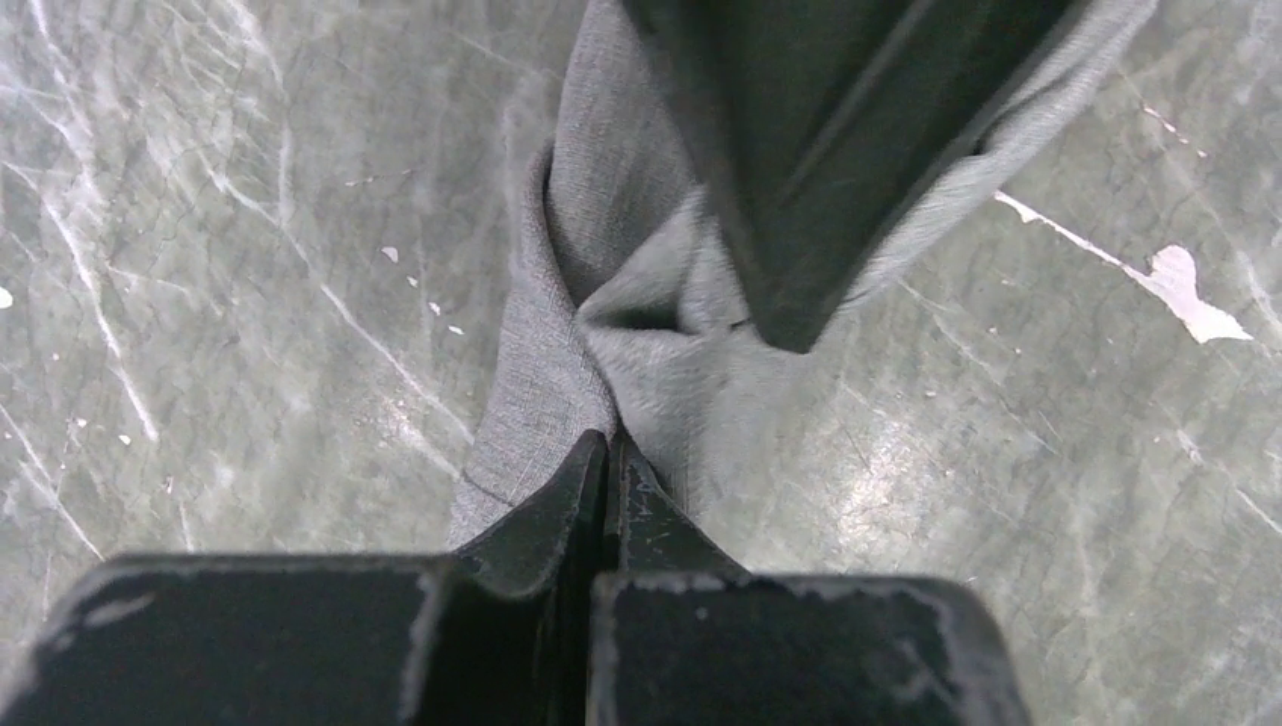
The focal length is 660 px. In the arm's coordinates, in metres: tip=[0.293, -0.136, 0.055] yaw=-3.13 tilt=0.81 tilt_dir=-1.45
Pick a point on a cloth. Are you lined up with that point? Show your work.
Cloth: at (629, 348)
Going straight down, the gripper lands at: (637, 413)
Error right in the image ~ 0.001 m
Error up in the image ~ 0.020 m
Image right, in the arm's axes = (cos(yaw), sin(yaw)) = (cos(-3.13), sin(-3.13)) = (-1.000, -0.012)
Image up, in the arm's axes = (-sin(yaw), cos(yaw)) = (0.012, -1.000)
Move = error right * image right + error up * image up = 0.001 * (-1.000, -0.012) + 0.020 * (0.012, -1.000) = (-0.001, -0.020) m
Target = tip + move = (0.293, -0.136) + (-0.001, -0.020) = (0.292, -0.156) m
Distance to move = sqrt((-0.001)**2 + (-0.020)**2) = 0.02002 m
Lined up (within 0.02 m)? 0.02002 >= 0.02, so no
